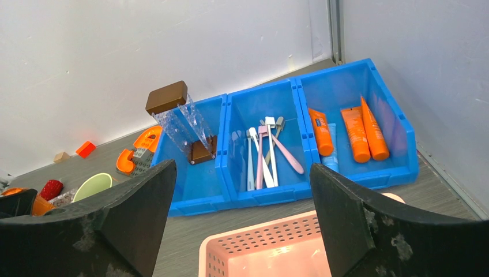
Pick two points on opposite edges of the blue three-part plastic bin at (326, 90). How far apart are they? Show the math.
Actual size ≈ 24.7 cm
Opposite edges: (269, 83), (293, 200)
Size in pixels = √((293 − 269)² + (200 − 83)²) = 119 px
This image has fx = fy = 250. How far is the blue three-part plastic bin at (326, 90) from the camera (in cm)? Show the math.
Distance from the camera = focal length × actual size / size in pixels = 250 × 24.7 / 119 = 51.9 cm
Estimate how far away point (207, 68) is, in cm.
71.0
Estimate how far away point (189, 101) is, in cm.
51.4
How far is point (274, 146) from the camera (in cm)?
56.1
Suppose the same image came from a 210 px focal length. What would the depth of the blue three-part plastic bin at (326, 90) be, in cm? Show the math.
Distance from the camera = focal length × actual size / size in pixels = 210 × 24.7 / 119 = 43.6 cm
